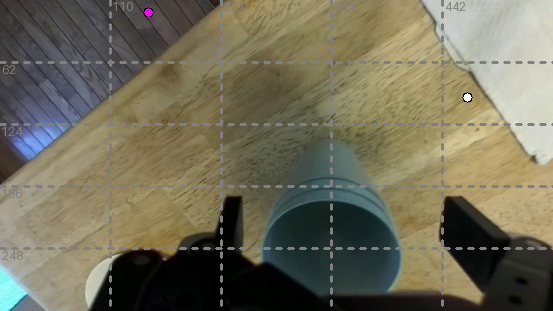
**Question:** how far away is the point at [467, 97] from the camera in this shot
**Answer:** roughly 13.3 in

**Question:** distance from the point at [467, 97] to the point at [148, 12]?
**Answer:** roughly 47.0 in

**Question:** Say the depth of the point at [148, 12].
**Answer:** roughly 50.0 in

